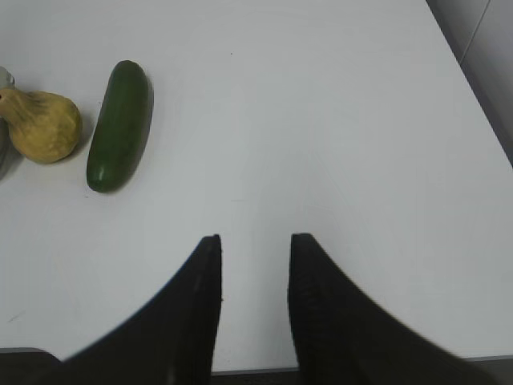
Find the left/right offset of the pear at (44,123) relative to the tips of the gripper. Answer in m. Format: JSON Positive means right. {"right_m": -0.200}
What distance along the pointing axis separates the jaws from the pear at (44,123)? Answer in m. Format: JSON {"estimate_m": 0.280}
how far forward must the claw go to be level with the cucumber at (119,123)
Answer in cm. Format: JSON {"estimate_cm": 29.8}
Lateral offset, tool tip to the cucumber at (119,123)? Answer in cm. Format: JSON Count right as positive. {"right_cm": -13.4}
